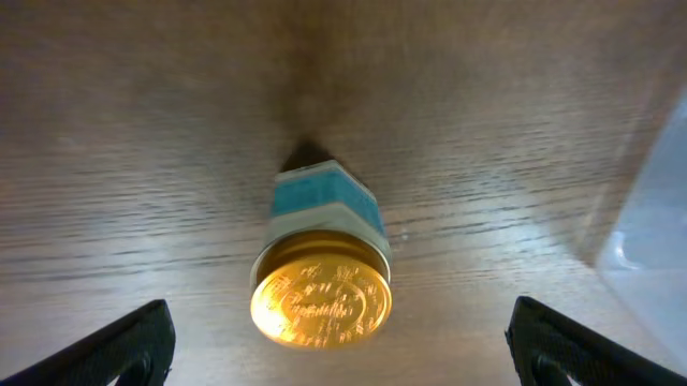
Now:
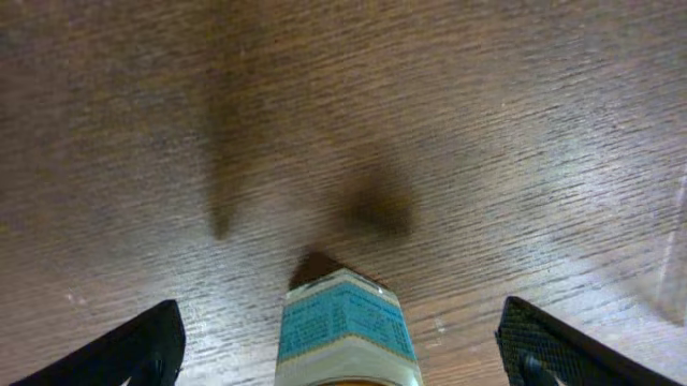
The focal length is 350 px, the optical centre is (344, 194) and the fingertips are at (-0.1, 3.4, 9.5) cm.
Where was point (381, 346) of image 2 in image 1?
[362, 217]
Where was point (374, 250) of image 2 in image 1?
[362, 148]
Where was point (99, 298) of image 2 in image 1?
[94, 148]
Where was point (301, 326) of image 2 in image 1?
[292, 195]
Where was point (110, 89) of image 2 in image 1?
out of view
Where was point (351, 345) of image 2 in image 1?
[338, 209]
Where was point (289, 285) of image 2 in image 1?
[281, 169]
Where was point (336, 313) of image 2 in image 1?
[325, 188]
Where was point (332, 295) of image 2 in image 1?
[322, 176]
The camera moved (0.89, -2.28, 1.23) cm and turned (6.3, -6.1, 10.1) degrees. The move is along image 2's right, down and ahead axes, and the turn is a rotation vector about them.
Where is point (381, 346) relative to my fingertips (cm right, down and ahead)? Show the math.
Match in image 1: (362, 217)
Lens distortion: small
Corrected for the turn = (362, 217) rotated by (-6.3, 6.1, -10.1) degrees = (407, 249)
Shift in y = 249 − 346 = -97 px
Pixels from centre = 249 − 194 = 55 px
Depth = (focal length × move down − pixels from centre × move ahead) / shift = (350 × (-2.28) − 55 × 1.23) / (-97) = (-798 − 67.65) / (-97) = -865.65 / (-97) = 8.9 cm
Right of the camera = (x − centre x) × depth / focal length = (381 − 344) × 8.9 / 350 = 0.9 cm
Down from the camera = (y − centre y) × depth / focal length = (346 − 194) × 8.9 / 350 = 3.9 cm
Offset = (right, down, depth) − fingertips = (0.9, 3.9, 8.9) − (-0.1, 3.4, 9.5) = (1.0, 0.5, -0.6) cm
Would closing now pinch that exact spot? yes
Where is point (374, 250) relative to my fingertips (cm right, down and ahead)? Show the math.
Match in image 1: (362, 148)
Lens distortion: small
Corrected for the turn = (362, 148) rotated by (-6.3, 6.1, -10.1) degrees = (394, 181)
Shift in y = 181 − 250 = -69 px
Pixels from centre = 181 − 194 = -13 px
Depth = (focal length × move down − pixels from centre × move ahead) / shift = (350 × (-2.28) − (-13) × 1.23) / (-69) = (-798 − (-15.99)) / (-69) = -782.01 / (-69) = 11.3 cm
Right of the camera = (x − centre x) × depth / focal length = (374 − 344) × 11.3 / 350 = 1.0 cm
Down from the camera = (y − centre y) × depth / focal length = (250 − 194) × 11.3 / 350 = 1.8 cm
Offset = (right, down, depth) − fingertips = (1.0, 1.8, 11.3) − (-0.1, 3.4, 9.5) = (1.1, -1.6, 1.8) cm
Would closing now pinch that exact spot? no
